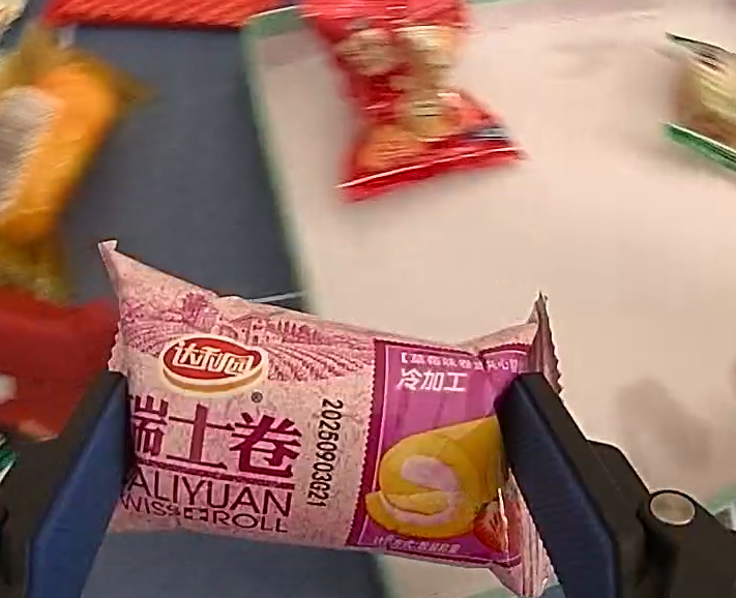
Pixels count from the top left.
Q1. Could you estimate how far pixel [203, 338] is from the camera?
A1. Roughly 4 in

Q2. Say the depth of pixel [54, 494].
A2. Roughly 3 in

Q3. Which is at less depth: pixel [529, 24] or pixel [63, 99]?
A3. Pixel [63, 99]

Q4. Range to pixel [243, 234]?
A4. Roughly 9 in

